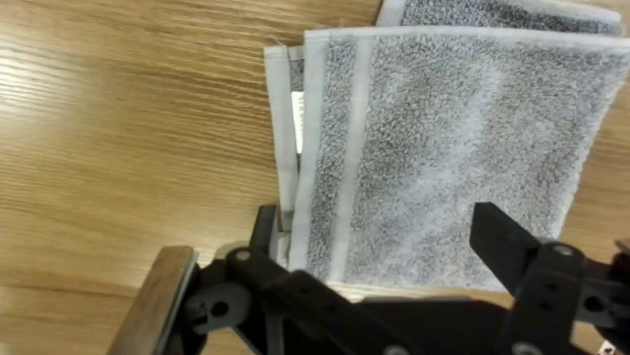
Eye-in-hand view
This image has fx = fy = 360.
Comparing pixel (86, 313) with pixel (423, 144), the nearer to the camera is pixel (423, 144).
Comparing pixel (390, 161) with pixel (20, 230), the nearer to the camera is pixel (390, 161).
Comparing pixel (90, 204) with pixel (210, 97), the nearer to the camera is pixel (210, 97).
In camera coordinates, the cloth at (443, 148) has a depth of 10 inches.
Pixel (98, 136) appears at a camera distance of 10 inches.
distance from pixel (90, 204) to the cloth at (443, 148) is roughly 10 inches
